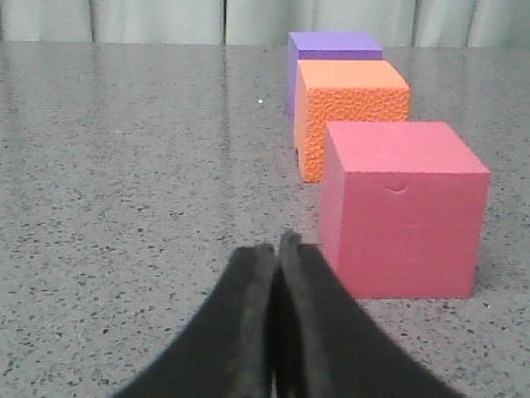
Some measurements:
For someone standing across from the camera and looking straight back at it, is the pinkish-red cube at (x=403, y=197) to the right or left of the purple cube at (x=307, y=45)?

left

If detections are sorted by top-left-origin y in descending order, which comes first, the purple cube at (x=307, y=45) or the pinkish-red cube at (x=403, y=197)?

the pinkish-red cube

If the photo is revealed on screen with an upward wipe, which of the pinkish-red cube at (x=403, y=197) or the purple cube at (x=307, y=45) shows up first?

the pinkish-red cube

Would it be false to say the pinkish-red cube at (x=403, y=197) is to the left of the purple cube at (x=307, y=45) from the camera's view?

yes

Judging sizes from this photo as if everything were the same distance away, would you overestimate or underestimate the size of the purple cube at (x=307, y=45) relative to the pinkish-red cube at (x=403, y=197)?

underestimate

